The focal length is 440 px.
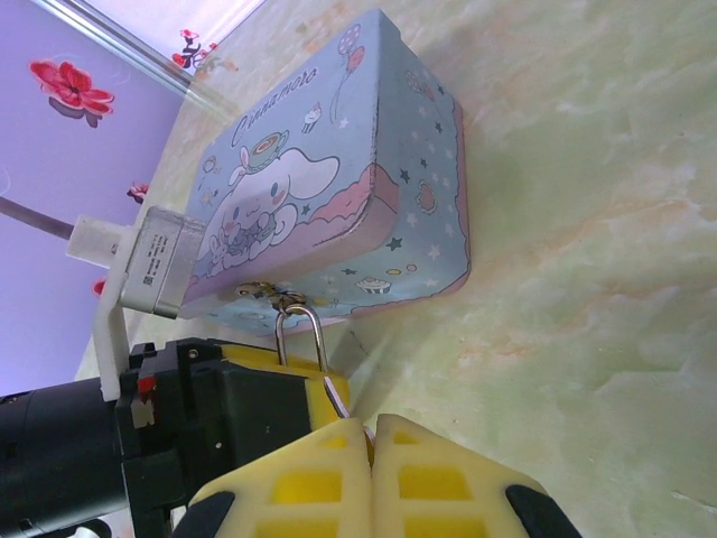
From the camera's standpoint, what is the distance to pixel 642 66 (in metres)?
0.186

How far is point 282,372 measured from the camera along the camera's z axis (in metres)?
0.198

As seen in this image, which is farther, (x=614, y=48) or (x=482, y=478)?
(x=614, y=48)

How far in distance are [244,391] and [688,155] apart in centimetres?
19.4

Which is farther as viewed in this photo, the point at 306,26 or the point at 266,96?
the point at 306,26

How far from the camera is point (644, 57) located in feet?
0.611

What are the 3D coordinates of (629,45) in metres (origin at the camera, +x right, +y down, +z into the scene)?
(0.120, -0.101, 0.193)

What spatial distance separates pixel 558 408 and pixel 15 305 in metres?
0.736

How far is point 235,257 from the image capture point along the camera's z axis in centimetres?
22.0

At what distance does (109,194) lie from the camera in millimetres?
725

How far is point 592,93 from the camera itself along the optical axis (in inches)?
7.79

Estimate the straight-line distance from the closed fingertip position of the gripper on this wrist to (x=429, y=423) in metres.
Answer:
0.111

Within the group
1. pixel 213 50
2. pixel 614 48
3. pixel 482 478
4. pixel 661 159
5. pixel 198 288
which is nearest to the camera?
pixel 482 478

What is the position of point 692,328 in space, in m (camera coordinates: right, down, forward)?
(0.108, 0.019, 0.141)

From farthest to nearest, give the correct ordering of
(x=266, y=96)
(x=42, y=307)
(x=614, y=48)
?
1. (x=42, y=307)
2. (x=266, y=96)
3. (x=614, y=48)

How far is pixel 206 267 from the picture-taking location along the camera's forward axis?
0.239 m

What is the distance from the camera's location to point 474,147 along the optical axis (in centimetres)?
23.7

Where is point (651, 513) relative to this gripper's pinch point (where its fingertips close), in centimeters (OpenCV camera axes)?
(8.7, 3.8, 3.9)

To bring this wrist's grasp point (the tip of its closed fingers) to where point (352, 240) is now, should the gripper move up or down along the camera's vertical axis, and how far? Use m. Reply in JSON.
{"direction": "up", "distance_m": 0.048}

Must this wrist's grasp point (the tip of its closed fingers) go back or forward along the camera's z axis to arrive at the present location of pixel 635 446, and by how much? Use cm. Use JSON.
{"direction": "forward", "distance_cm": 4.7}

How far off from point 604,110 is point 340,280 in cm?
14.0

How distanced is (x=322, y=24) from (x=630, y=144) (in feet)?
1.202

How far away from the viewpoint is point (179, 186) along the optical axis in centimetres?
57.9

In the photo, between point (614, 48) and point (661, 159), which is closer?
point (661, 159)

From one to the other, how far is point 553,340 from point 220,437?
13.9 centimetres

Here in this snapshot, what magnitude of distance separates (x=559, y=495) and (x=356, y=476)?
0.385 ft

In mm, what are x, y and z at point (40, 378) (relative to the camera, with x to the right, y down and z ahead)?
(-471, 159, 634)
